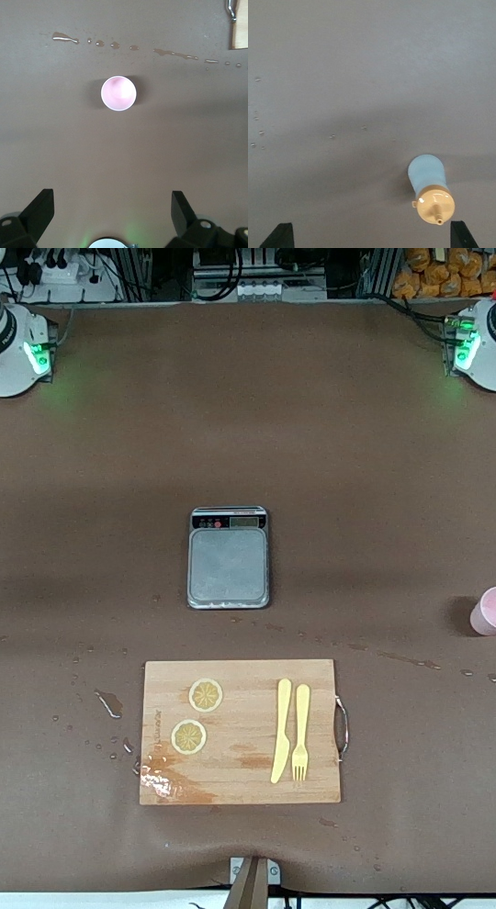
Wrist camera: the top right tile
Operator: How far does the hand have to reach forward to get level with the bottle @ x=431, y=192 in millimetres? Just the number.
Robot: 204
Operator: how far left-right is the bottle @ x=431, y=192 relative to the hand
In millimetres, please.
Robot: 70 to the right
